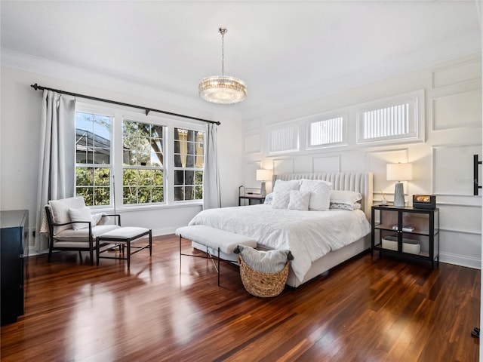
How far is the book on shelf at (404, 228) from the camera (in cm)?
338.9
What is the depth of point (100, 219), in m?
3.80
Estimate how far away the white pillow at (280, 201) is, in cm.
409.0
